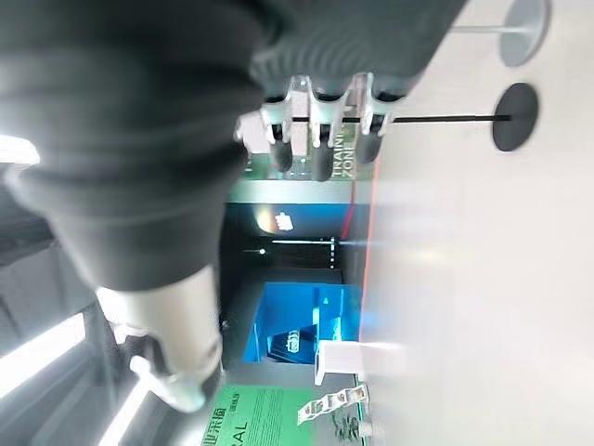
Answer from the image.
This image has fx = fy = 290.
If I'm looking through this camera, how far away is pixel x=114, y=304? A rough figure will do.

Somewhere near 0.12 m.

Distance of pixel x=107, y=157 from the lens? A rough figure will do.

Roughly 0.07 m from the viewpoint.

which one closer to camera, pixel x=409, y=23 or pixel x=153, y=263?

Pixel x=409, y=23 sits closer.

Which of pixel x=82, y=203 and pixel x=105, y=284 is at the front, depth-wise?

Should be pixel x=82, y=203.

I want to know how far pixel x=135, y=245 is from the camera. A rough figure will do.

I'd say 0.10 m.

